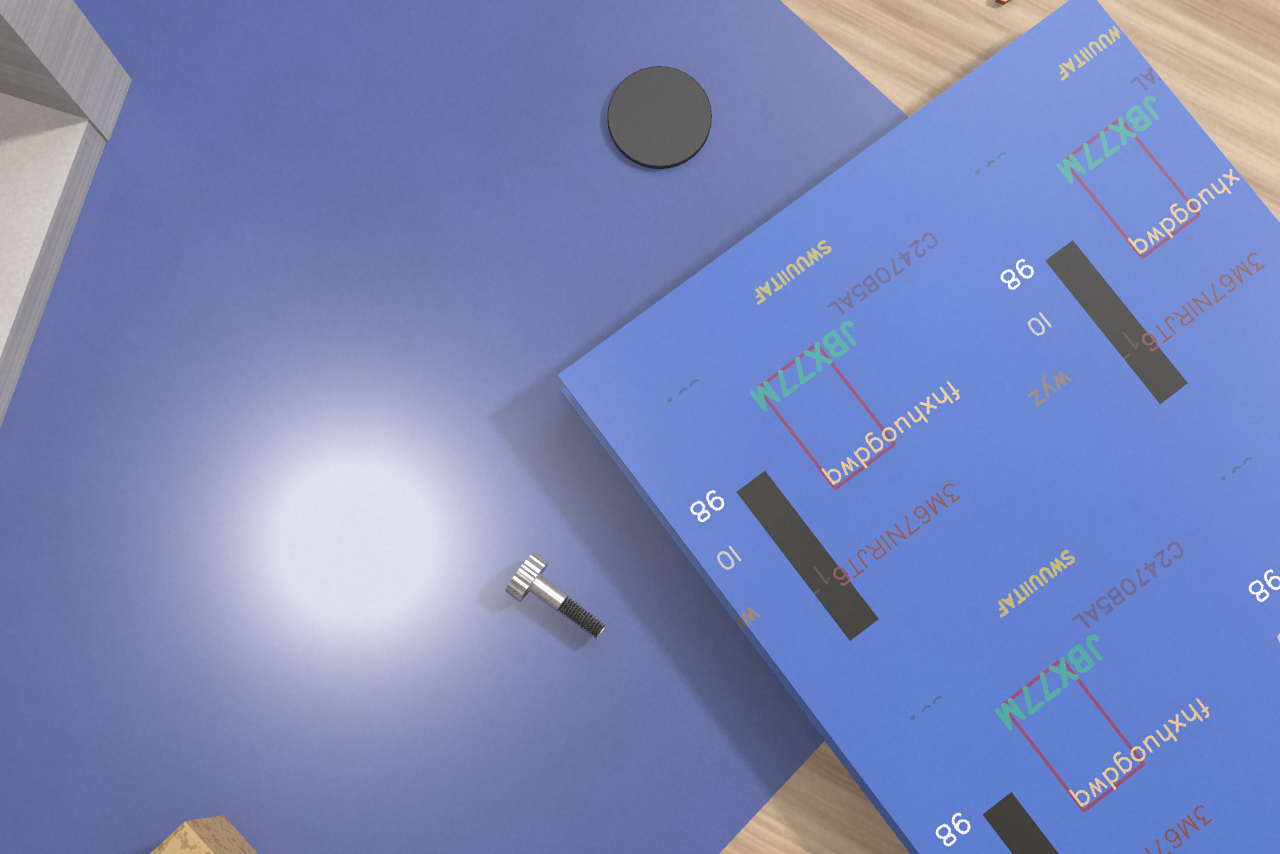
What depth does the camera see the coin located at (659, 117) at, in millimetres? ~408 millimeters
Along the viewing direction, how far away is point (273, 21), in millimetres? ~413 millimeters
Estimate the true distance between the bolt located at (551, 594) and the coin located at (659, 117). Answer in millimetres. ~100 millimeters
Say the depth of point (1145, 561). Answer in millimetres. ~378 millimeters
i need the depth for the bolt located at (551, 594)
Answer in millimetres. ~387 millimeters
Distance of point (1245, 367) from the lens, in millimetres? ~384 millimeters
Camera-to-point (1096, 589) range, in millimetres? ~377 millimeters
